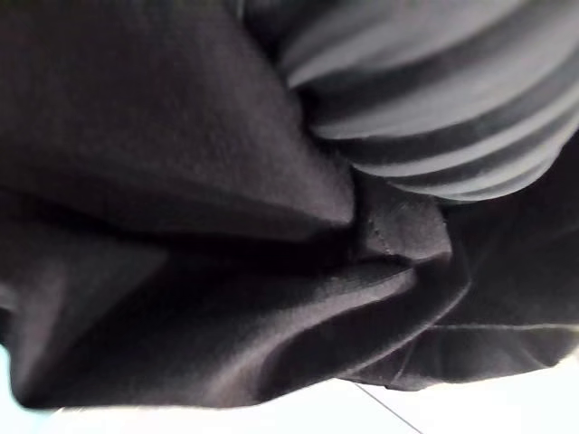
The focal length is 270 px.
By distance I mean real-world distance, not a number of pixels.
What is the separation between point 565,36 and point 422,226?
0.165 ft

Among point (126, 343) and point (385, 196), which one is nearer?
point (126, 343)

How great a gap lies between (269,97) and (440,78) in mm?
35

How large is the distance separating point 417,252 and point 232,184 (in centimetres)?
6.0

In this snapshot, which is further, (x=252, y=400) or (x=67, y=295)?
(x=252, y=400)

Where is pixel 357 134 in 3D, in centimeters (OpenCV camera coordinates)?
(1.4, -2.1, 6.2)

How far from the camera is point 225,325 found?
0.06 meters

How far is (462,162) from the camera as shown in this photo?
0.07 meters

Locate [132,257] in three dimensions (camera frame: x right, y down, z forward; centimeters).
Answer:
(-3.1, 0.6, 5.2)

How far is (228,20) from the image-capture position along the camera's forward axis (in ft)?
0.15

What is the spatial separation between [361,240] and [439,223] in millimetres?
32

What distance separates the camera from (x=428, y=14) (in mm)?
47

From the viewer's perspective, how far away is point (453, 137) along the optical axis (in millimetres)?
63

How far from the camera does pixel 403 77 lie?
0.06m

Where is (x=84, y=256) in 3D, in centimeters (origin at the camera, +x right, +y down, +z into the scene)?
(-3.6, 0.5, 4.6)

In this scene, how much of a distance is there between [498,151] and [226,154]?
0.06 meters

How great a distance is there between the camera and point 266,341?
2.64 inches

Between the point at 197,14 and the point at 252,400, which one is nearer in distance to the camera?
the point at 197,14

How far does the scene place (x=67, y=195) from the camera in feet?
0.14

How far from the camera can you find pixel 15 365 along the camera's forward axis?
1.69 inches

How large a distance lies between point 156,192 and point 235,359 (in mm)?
42
